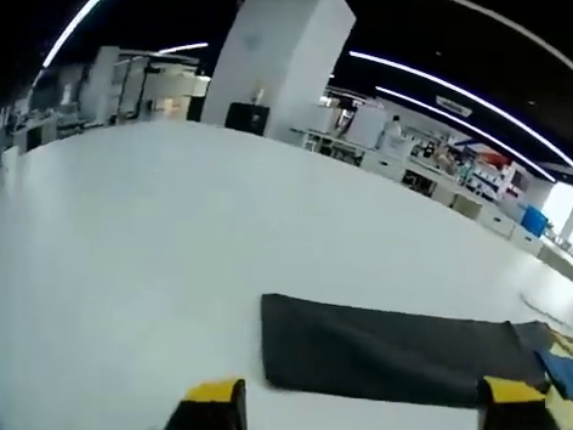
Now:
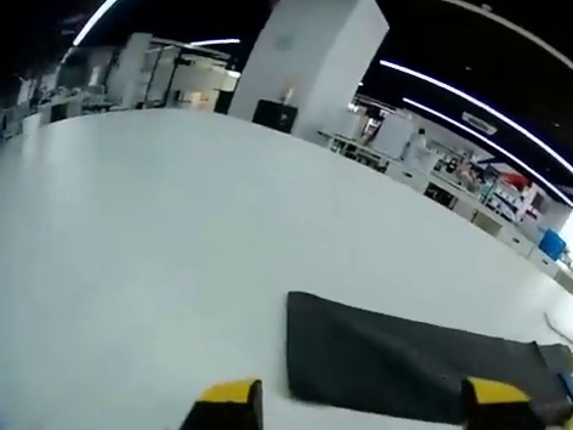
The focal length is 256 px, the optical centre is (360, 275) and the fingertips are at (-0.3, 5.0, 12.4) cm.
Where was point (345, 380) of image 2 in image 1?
[321, 370]
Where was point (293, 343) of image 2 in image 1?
[268, 340]
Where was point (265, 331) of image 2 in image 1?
[243, 330]
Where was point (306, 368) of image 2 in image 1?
[281, 361]
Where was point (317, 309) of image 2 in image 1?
[288, 308]
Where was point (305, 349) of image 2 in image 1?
[279, 344]
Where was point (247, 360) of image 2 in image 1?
[225, 357]
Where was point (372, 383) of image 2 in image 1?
[348, 371]
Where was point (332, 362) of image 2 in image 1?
[304, 354]
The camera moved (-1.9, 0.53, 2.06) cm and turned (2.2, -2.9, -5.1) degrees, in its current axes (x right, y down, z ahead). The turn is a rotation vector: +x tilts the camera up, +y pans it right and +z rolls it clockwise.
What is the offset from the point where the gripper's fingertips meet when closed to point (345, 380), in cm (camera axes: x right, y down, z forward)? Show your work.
Match in image 1: (321, 370)
Lens distortion: too large to triangulate
Depth ≈ 14.7 cm
Right of the camera ≈ -0.9 cm
Down from the camera ≈ 6.4 cm
Offset = (right, down, depth) - fingertips = (-0.9, 6.4, 14.7) - (-0.3, 5.0, 12.4) = (-0.6, 1.4, 2.3) cm
Between the fingers? no
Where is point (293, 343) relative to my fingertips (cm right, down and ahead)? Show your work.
Match in image 1: (268, 340)
Lens distortion: too large to triangulate
Depth ≈ 15.4 cm
Right of the camera ≈ -4.2 cm
Down from the camera ≈ 4.3 cm
Offset = (right, down, depth) - fingertips = (-4.2, 4.3, 15.4) - (-0.3, 5.0, 12.4) = (-3.9, -0.7, 3.0) cm
Between the fingers? no
